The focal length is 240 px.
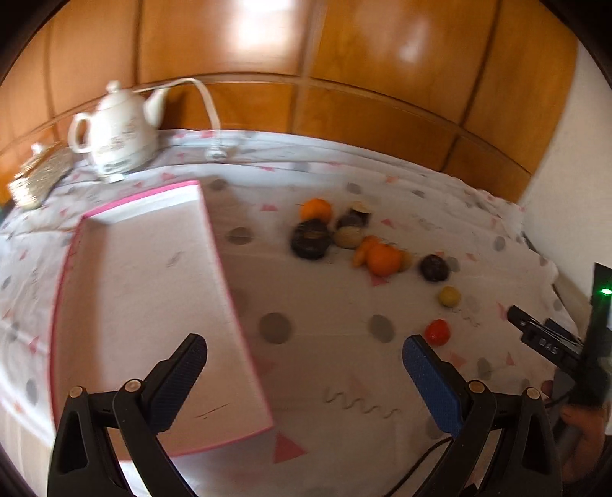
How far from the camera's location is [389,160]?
46.9 centimetres

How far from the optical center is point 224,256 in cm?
23.9

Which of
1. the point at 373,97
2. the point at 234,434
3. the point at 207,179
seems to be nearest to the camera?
the point at 234,434

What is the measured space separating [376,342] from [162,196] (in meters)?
0.311

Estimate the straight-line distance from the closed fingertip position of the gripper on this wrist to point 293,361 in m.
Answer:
0.067

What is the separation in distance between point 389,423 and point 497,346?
0.195 metres

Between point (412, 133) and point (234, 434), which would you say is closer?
point (234, 434)

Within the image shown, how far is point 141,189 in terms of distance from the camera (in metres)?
0.295

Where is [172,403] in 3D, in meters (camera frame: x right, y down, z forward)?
(-0.050, 0.052, 0.067)

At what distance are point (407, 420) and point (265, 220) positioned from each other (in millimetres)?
269

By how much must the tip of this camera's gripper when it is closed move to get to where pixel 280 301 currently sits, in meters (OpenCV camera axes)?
(-0.022, -0.002, 0.087)

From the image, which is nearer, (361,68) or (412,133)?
(361,68)

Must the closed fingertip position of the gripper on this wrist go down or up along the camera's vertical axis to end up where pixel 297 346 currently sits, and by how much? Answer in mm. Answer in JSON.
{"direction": "down", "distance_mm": 33}

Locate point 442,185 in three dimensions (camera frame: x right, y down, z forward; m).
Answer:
(0.336, -0.195, 0.476)

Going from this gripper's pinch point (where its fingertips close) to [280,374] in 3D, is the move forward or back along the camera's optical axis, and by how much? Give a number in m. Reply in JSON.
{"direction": "forward", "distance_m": 0.041}

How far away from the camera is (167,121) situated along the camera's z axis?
0.390 metres

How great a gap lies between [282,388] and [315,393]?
0.026 m

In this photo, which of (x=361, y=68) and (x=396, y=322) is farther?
(x=361, y=68)

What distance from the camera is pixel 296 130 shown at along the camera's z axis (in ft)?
1.458

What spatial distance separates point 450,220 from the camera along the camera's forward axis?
37.1cm

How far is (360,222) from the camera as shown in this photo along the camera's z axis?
0.903 feet

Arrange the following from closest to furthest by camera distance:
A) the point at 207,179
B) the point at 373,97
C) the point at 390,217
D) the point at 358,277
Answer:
the point at 358,277, the point at 207,179, the point at 390,217, the point at 373,97

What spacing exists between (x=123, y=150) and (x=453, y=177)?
0.746 m

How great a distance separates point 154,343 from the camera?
163 mm

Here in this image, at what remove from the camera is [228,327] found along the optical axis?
0.187m

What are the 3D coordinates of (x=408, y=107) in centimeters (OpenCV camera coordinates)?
(22.5, -34.4, 38.6)

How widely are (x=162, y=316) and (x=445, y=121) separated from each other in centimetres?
63.2
